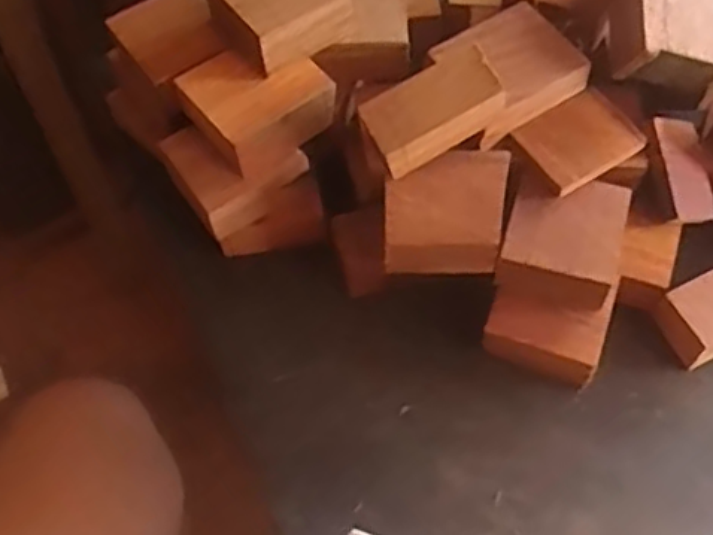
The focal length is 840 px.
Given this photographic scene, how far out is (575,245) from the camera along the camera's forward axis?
1.301 ft

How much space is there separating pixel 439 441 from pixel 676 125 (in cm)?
20.8

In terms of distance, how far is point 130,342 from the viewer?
4.687ft

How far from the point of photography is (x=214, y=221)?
1.412 ft

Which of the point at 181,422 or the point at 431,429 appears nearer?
the point at 431,429

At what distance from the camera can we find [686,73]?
42.7 centimetres

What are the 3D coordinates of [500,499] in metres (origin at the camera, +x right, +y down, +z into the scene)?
(0.069, 0.111, 0.394)

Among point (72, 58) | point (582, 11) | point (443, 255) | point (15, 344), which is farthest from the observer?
point (15, 344)

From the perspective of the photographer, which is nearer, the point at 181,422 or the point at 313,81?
the point at 313,81

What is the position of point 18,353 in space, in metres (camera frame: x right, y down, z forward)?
(-0.575, 0.148, 1.451)

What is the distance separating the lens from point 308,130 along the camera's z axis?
431 mm

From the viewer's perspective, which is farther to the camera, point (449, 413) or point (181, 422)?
point (181, 422)

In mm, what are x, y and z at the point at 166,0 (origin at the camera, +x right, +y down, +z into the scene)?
(-100, -140, 451)

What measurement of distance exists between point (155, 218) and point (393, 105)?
3.745 ft

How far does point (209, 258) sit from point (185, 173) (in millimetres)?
1023

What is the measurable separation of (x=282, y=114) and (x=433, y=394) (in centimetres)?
15.8

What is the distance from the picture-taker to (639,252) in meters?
0.426

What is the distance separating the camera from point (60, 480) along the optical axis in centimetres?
63.1

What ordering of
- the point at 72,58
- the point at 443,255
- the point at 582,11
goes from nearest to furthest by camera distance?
the point at 443,255 → the point at 582,11 → the point at 72,58

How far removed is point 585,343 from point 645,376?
1.80 inches

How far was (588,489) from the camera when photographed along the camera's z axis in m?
0.392

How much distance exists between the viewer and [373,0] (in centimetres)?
44.2

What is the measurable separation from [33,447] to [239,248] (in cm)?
29.5
